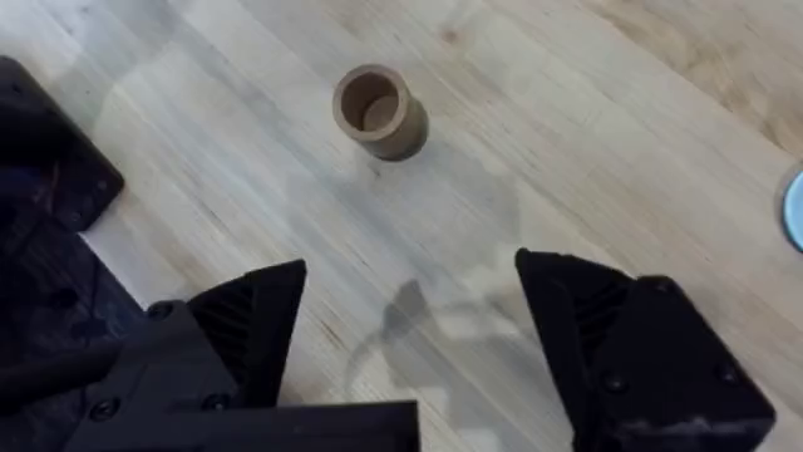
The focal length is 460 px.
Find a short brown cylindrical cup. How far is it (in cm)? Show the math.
Location: (372, 92)
Edge pixels: (345, 76), (418, 150)
Size in pixels = √((418 − 345)² + (150 − 76)²) = 104 px
True size ≈ 8.4 cm
Depth = focal length × true size ÷ size in pixels = 460 × 8.4 ÷ 104 = 37.2 cm
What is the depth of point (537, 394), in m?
0.348
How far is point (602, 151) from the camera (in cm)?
35.4
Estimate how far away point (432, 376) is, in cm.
36.5
